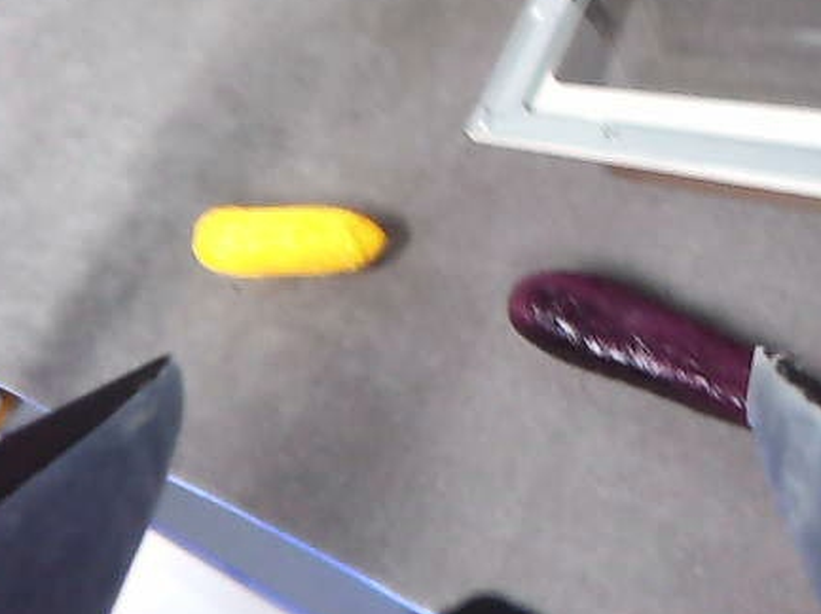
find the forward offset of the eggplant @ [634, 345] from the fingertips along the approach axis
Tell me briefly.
Approximately 22.6 centimeters.
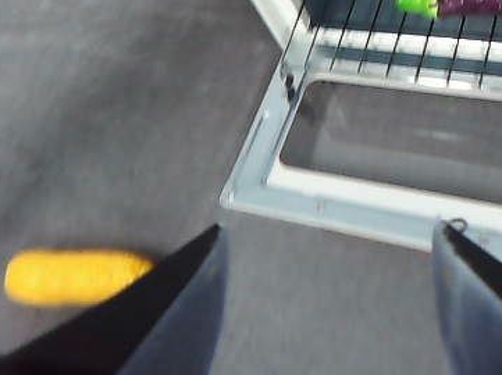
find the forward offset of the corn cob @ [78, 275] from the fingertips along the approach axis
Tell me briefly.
Approximately 30.3 centimeters.
